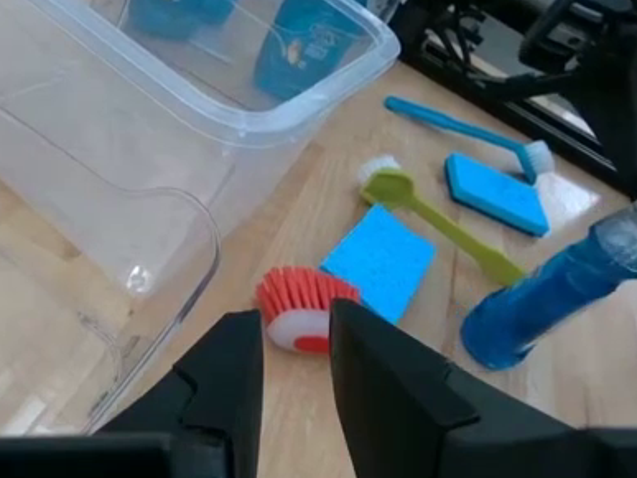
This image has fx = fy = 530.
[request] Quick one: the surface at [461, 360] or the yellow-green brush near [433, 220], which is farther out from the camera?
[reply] The yellow-green brush near [433, 220] sits farther back.
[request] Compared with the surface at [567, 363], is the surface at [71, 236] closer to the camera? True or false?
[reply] True.
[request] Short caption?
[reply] Gripper over brushes and sponges beside clear bins
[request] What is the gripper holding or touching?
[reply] It doesn't clearly hold anything, but its fingertips are right by the red-bristled scrub brush and may be touching it.
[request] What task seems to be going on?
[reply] Picking up cleaning items, perhaps to sort into bins
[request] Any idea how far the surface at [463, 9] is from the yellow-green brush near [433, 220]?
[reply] It's about 359 mm.
